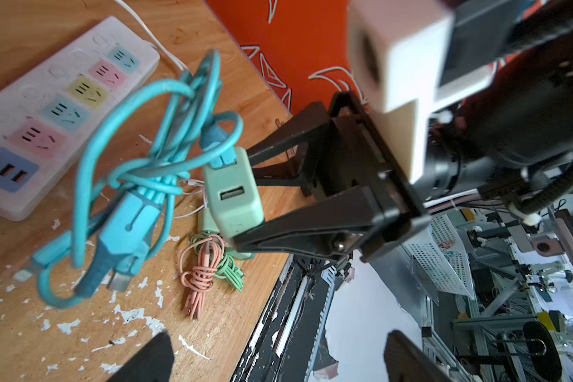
you're the gripper. is the small green charger block seen at (236, 209) less than 10 cm from your fingertips?
Yes.
Along the approach axis only, how far from the fingertips to the long white power strip seen at (7, 150)?
17.1 cm.
To aim at the long white power strip seen at (7, 150), where should the TCP go, across and up or down?
25.9 cm left / 2.8 cm up.
